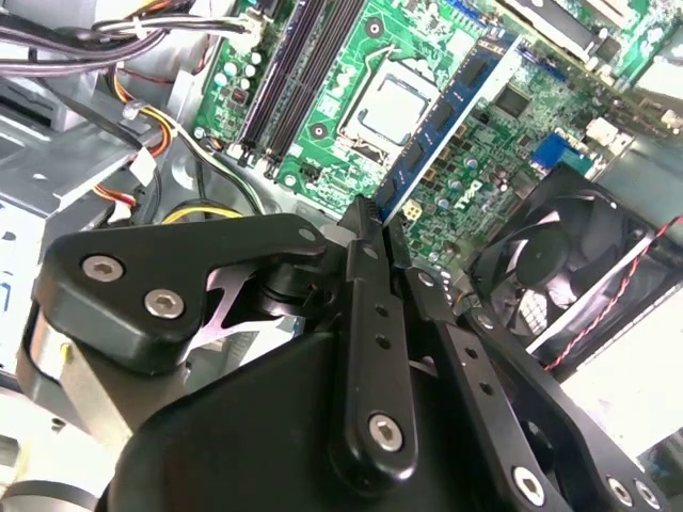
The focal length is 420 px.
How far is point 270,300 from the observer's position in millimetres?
108

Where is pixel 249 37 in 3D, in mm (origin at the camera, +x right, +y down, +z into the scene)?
(-53, -127, 246)

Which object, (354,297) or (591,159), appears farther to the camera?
(591,159)

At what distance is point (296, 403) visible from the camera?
0.070 m

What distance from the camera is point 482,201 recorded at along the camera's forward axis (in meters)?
0.323

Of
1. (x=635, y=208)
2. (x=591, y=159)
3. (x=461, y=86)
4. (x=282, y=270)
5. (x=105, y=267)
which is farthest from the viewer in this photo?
(x=591, y=159)

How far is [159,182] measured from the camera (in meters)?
0.325

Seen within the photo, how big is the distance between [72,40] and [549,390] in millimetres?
254

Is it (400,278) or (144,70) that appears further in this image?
(144,70)

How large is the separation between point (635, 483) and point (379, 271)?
7.0cm

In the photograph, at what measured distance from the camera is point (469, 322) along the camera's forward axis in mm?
114

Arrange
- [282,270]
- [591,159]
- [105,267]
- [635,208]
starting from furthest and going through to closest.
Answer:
[591,159] → [635,208] → [282,270] → [105,267]

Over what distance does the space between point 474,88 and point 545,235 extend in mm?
124

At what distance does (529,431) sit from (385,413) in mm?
48

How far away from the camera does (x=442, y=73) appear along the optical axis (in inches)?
10.89

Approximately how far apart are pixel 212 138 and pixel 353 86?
0.346ft

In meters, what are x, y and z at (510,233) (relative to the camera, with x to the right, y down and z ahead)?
(0.112, -0.013, 0.276)

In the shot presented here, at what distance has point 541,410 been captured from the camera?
9.6 cm

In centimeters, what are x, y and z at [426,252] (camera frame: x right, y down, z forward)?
(7.1, -0.1, 34.7)

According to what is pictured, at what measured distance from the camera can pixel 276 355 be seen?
0.079 metres

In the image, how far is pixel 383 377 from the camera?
7.4 centimetres

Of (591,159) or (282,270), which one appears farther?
(591,159)

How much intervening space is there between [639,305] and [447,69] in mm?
181
